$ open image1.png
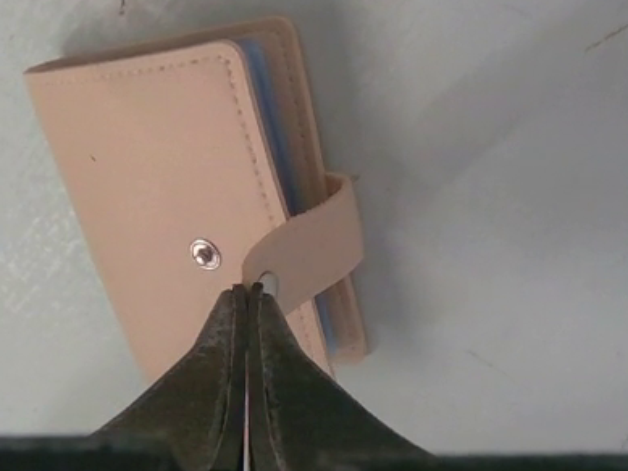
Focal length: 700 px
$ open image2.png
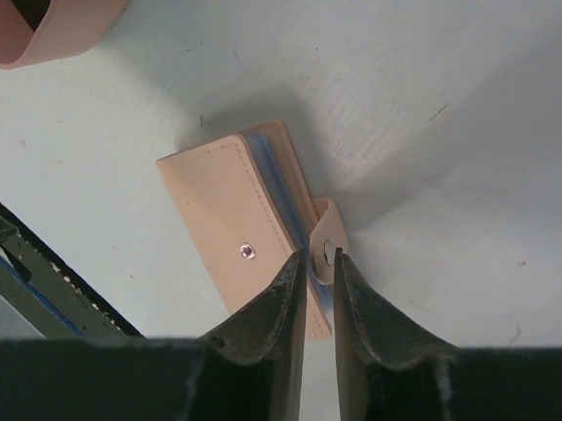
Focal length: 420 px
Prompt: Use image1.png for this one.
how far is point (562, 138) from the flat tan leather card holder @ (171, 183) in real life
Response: 9.2 cm

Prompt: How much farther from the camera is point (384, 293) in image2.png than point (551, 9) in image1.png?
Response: 5.1 cm

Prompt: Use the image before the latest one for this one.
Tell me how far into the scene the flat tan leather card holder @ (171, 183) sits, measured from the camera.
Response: 17.1 cm

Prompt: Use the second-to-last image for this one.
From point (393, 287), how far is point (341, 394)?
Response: 10.8 cm

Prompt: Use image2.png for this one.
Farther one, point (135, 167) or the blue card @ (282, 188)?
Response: point (135, 167)

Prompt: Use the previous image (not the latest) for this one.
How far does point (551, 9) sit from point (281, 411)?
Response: 11.0 cm

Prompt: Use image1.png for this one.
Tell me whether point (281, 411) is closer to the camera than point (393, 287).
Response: yes

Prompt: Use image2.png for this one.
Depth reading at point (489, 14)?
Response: 12.8 cm

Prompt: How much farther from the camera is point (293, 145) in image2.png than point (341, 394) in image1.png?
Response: 10.0 cm

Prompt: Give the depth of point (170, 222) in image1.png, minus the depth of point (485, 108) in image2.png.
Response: 3.7 cm

